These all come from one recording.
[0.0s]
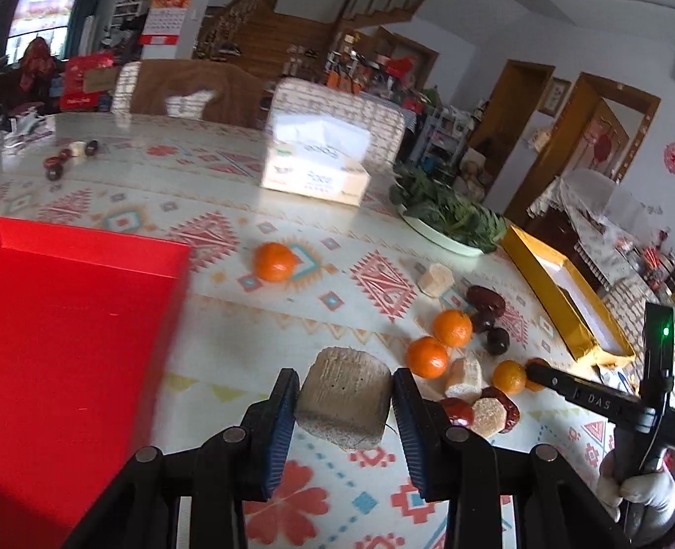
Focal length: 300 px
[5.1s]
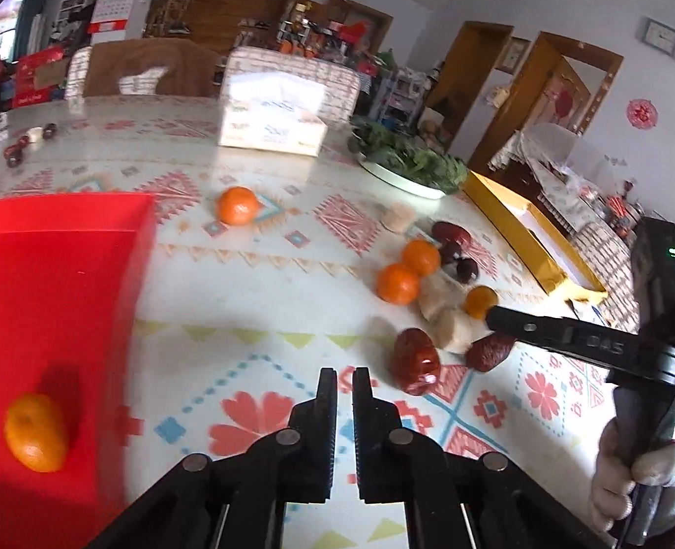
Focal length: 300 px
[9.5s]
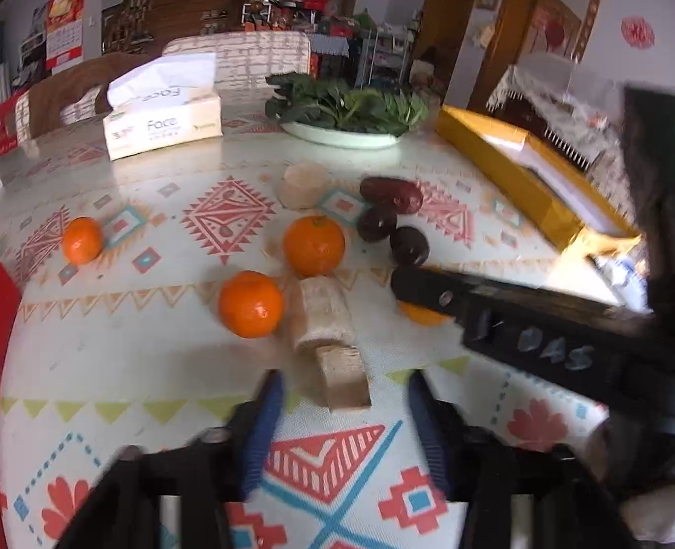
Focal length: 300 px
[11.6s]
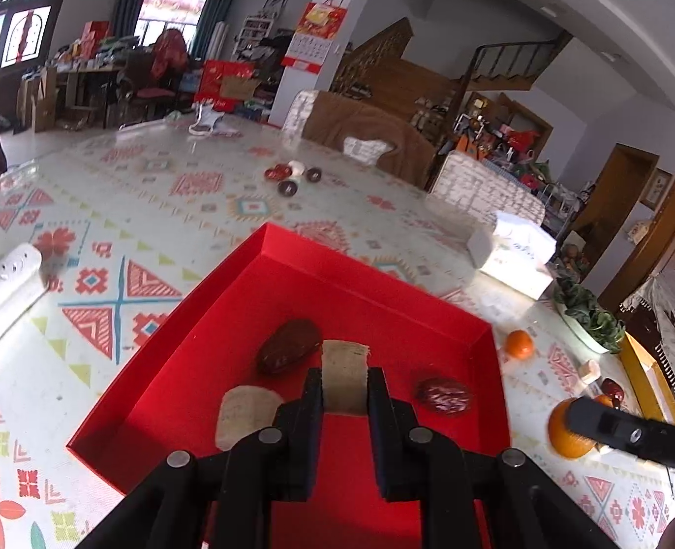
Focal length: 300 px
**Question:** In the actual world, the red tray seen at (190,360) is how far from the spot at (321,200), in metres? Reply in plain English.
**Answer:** Around 0.32 meters.

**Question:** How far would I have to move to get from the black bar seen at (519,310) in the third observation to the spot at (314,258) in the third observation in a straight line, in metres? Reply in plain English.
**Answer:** Close to 0.12 meters.

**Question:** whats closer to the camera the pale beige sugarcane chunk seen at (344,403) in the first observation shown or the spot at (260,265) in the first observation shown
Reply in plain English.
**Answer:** Looks like the pale beige sugarcane chunk seen at (344,403) in the first observation shown.

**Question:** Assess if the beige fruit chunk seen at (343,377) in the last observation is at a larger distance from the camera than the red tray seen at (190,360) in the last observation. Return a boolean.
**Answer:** False

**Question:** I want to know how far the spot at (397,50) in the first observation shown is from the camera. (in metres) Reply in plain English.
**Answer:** Depth: 3.63 meters.

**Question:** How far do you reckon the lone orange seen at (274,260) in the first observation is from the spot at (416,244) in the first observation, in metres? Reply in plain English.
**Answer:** Looks like 0.23 meters.

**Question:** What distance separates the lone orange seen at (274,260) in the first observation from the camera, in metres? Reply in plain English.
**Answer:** I'd say 0.24 meters.

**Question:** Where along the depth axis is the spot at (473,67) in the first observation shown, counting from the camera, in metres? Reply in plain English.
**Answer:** 3.58 meters, roughly.

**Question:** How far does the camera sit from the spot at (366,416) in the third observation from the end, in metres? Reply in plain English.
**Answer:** I'd say 0.09 meters.

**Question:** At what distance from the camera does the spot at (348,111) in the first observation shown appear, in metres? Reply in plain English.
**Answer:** That's 0.81 meters.

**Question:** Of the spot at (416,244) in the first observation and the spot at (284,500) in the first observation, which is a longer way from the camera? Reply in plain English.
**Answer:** The spot at (416,244) in the first observation lies farther out.

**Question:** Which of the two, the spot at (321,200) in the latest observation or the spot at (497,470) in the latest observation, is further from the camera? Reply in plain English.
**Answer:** The spot at (321,200) in the latest observation.

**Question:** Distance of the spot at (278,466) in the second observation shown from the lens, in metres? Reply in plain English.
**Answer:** About 0.06 meters from the camera.

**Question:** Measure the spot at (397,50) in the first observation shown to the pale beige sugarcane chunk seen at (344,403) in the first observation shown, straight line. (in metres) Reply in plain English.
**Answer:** Roughly 5.04 meters.

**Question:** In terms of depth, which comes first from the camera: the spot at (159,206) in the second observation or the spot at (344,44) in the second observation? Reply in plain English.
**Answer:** The spot at (159,206) in the second observation is nearer the lens.

